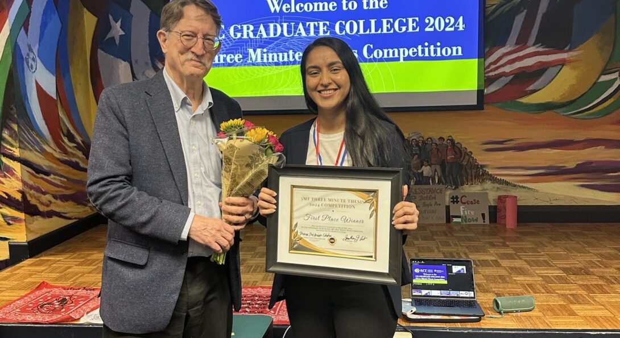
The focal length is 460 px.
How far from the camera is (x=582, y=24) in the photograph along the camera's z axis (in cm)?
489

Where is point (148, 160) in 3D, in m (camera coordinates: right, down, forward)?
(-0.47, -0.02, 1.34)

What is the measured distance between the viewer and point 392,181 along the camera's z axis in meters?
1.37

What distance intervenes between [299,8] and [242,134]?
3764 mm

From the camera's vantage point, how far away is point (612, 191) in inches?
199

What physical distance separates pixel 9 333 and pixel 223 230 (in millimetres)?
2194

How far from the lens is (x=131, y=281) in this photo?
134 centimetres

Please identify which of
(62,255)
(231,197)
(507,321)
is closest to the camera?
(231,197)

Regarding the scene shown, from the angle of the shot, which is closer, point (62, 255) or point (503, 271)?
point (503, 271)

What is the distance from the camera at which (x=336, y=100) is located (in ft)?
4.85

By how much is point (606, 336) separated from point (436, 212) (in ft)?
8.97

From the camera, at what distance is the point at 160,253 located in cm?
136

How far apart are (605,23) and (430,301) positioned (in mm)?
3880

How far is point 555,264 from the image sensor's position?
3.69 metres

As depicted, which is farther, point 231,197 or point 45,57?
point 45,57

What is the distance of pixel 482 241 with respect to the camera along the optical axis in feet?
14.5

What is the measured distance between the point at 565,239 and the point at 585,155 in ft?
3.91

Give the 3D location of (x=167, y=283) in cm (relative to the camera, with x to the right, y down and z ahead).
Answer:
(-42, 34, 136)

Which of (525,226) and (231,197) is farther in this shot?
(525,226)

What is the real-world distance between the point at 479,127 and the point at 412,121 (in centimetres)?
74

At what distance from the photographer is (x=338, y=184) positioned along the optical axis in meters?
1.42

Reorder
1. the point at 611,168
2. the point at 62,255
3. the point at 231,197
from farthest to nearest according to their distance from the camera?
the point at 611,168 → the point at 62,255 → the point at 231,197

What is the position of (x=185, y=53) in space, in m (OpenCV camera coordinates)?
(-0.37, -0.35, 1.39)
